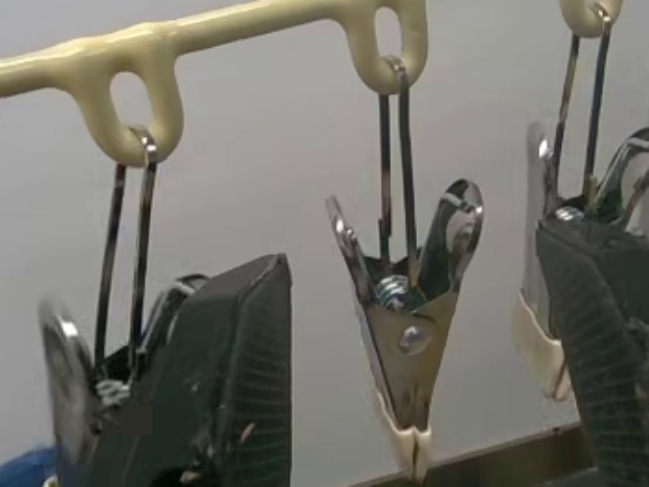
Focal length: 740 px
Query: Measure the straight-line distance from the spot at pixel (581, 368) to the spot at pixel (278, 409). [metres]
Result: I'd say 0.037 metres.
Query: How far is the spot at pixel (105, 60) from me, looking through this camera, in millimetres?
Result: 123 millimetres from the camera.
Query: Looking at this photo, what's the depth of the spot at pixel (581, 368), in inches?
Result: It's roughly 3.4 inches from the lens.
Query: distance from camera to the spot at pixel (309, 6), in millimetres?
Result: It's 135 millimetres away.
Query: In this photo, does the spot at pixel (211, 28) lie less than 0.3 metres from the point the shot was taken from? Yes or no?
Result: Yes
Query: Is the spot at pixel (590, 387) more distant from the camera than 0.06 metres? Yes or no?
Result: Yes
